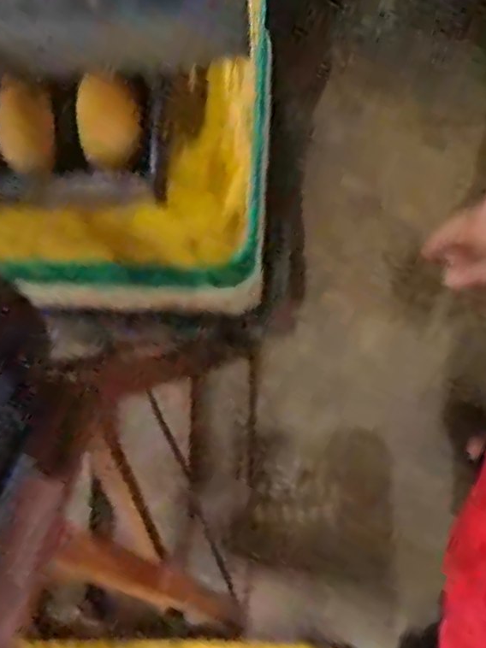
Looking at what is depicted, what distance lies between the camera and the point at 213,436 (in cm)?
116.7

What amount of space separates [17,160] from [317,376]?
0.808 meters

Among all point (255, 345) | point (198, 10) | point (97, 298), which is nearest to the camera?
point (198, 10)

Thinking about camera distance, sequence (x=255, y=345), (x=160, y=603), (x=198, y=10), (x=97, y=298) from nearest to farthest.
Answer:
(x=198, y=10)
(x=97, y=298)
(x=160, y=603)
(x=255, y=345)

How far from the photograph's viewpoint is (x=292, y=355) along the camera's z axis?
3.873ft

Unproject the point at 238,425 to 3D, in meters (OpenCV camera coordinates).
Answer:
(-0.005, 0.185, 1.179)

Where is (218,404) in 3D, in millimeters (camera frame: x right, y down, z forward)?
(-41, 147, 1174)

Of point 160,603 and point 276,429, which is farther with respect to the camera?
point 276,429

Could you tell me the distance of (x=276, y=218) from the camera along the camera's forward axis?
43.98 inches

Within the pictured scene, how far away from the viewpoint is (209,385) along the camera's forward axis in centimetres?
117.3

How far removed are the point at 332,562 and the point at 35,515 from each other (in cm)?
51.5

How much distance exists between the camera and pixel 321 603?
1129 millimetres

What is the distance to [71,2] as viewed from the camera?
455mm

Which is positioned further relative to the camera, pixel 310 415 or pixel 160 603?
pixel 310 415

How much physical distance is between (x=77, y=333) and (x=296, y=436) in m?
0.432

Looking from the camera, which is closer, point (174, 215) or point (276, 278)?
point (174, 215)

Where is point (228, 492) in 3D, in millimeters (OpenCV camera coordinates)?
(-22, 300, 1152)

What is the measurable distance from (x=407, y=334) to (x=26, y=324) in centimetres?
66.9

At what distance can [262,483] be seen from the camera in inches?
45.96

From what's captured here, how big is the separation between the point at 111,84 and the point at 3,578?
79.0 cm

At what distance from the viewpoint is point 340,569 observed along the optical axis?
1150 millimetres

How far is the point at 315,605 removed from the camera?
1.124 m

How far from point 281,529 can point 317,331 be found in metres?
0.361
